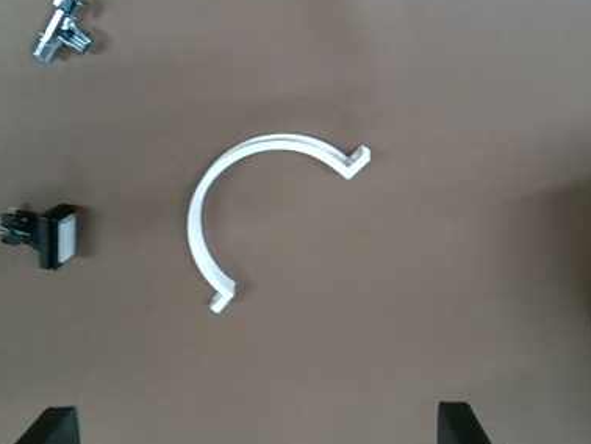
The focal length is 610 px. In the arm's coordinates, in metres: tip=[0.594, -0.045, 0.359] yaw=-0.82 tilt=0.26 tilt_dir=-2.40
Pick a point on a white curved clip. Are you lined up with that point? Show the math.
White curved clip: at (346, 164)
Spot straight below the gripper: (286, 113)
Error right in the image: about 0.049 m
Error up in the image: about -0.041 m
Image right, in the arm's axes = (cos(yaw), sin(yaw)) = (cos(-0.82), sin(-0.82)) = (0.682, -0.731)
Image up, in the arm's axes = (-sin(yaw), cos(yaw)) = (0.731, 0.682)
Move = error right * image right + error up * image up = 0.049 * (0.682, -0.731) + (-0.041) * (0.731, 0.682) = (0.003, -0.064) m
Target = tip + move = (0.594, -0.045) + (0.003, -0.064) = (0.597, -0.109) m
Length of the move = sqrt(0.003^2 + (-0.064)^2) = 0.064 m
Lined up (within 0.02 m)? 0.064 >= 0.02, so no
